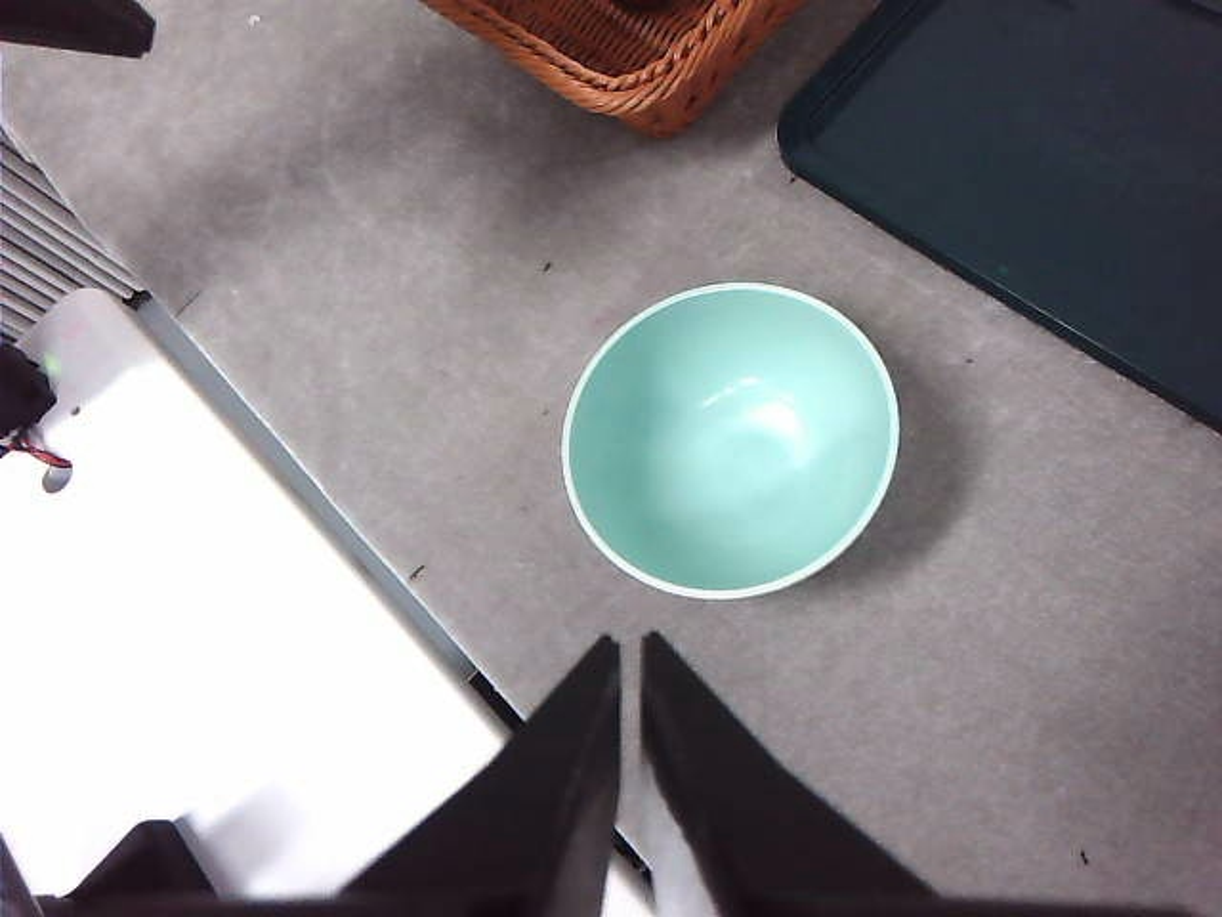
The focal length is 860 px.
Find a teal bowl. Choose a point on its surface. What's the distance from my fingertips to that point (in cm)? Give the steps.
Where the fingertips would meet: pixel (633, 662), depth ≈ 12.3 cm
Teal bowl: pixel (732, 444), depth ≈ 36.0 cm
Forward = object depth − fingertip depth = 36.0 − 12.3 = 23.7 cm
Right of the fingertips ≈ 4.3 cm
Down from the fingertips ≈ -3.5 cm
Distance = √(forward² + right² + down²) = √(23.7² + 4.3² + (-3.5)²) = 24.3 cm
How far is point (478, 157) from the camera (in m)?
0.456
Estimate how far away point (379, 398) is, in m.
0.421
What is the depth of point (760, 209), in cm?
39.6
